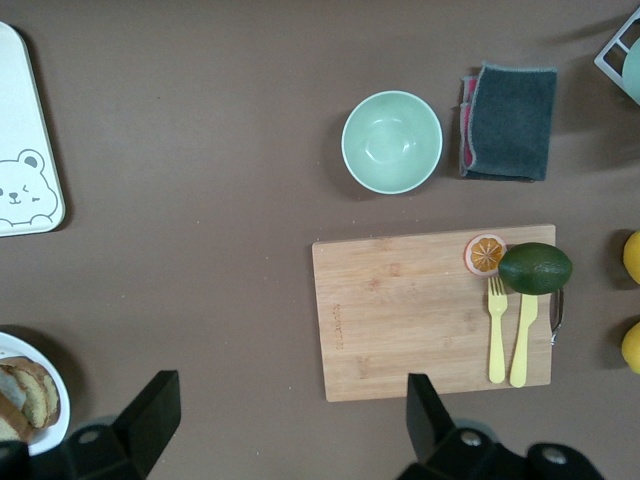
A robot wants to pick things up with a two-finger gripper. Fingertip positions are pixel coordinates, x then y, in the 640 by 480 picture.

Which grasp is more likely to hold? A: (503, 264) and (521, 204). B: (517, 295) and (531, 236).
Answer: B

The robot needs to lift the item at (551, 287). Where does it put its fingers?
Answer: [[512, 297], [550, 236]]

